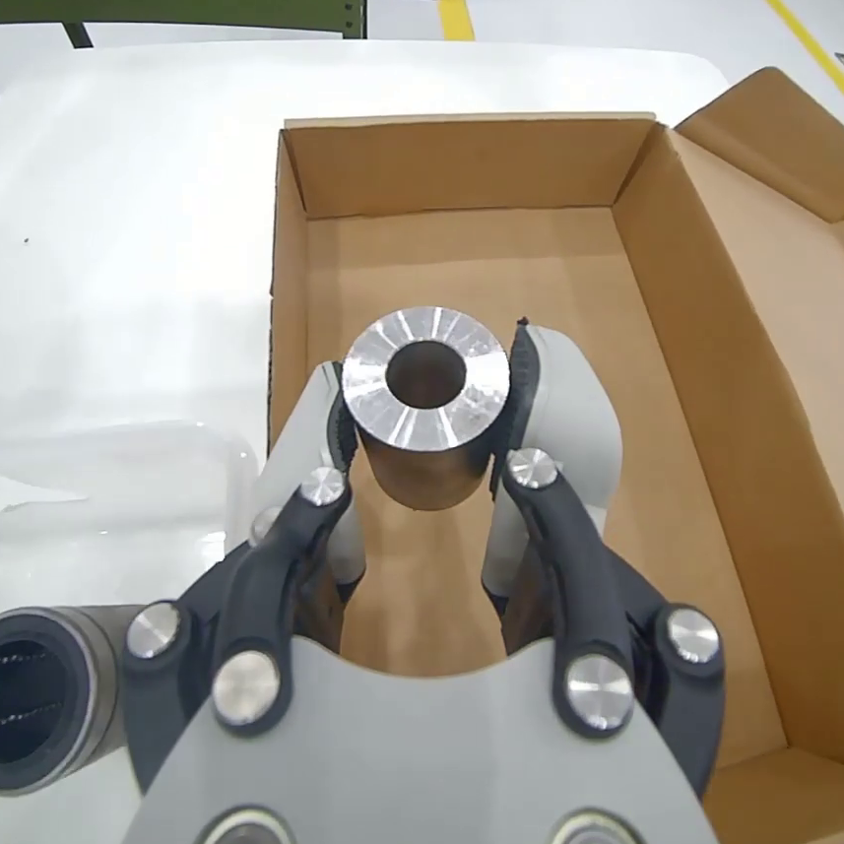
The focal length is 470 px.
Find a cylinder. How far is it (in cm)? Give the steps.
Position in the image: (29, 692)
Edge pixels: (37, 609), (43, 786)
Size in pixels = sqrt((43 - 37)**2 + (786 - 609)**2) = 177 px
True size ~ 4.8 cm
Depth = focal length * true size / size in pixels = 470 * 4.8 / 177 = 12.7 cm
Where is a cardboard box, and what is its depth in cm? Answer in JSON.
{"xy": [842, 472], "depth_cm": 17.9}
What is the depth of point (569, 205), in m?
0.306
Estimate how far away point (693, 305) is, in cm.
24.1
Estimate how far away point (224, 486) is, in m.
0.222
